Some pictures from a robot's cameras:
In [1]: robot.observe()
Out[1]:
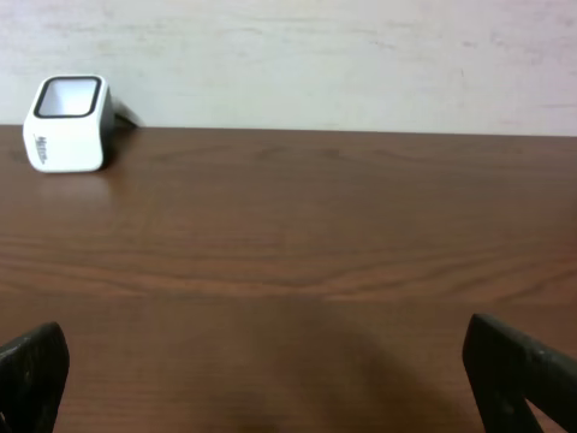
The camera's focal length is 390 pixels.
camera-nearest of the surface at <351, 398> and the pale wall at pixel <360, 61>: The surface at <351, 398>
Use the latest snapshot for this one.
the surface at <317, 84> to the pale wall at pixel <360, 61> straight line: 66 mm
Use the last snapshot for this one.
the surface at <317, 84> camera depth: 556 mm
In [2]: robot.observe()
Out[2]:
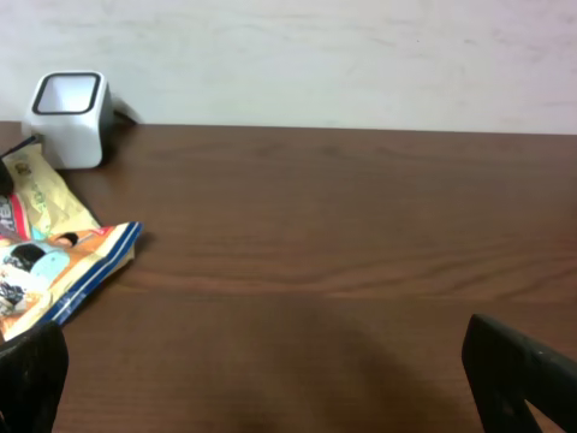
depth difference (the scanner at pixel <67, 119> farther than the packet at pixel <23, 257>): 153 mm
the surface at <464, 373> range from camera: 263 mm
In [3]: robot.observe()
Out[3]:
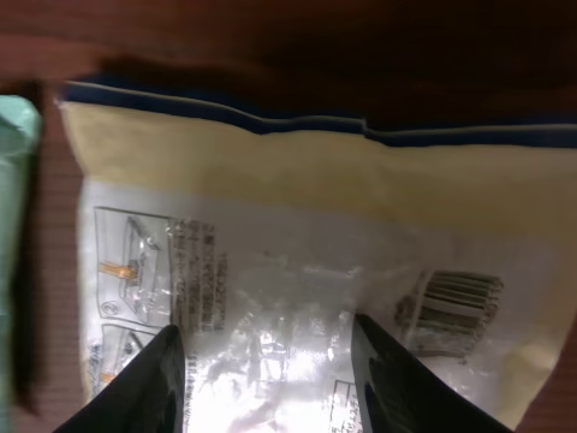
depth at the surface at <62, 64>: 111 mm
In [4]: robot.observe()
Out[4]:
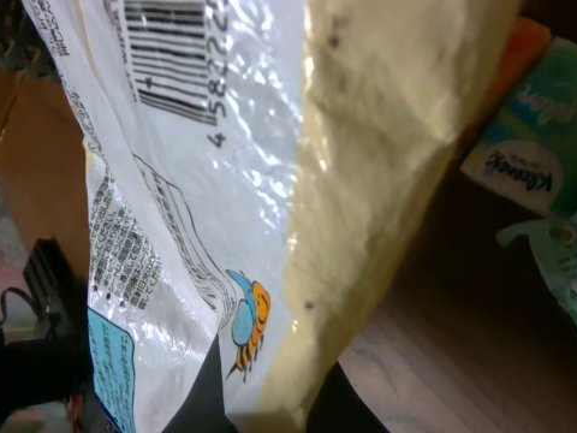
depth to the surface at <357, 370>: 248 mm
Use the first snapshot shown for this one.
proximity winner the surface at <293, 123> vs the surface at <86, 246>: The surface at <86, 246>
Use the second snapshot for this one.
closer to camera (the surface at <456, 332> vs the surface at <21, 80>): The surface at <456, 332>
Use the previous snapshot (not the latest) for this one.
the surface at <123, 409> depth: 59 mm
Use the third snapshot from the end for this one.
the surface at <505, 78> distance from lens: 570 mm
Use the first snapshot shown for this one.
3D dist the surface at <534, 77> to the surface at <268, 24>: 380 mm
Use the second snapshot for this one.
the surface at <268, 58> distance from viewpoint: 533 mm
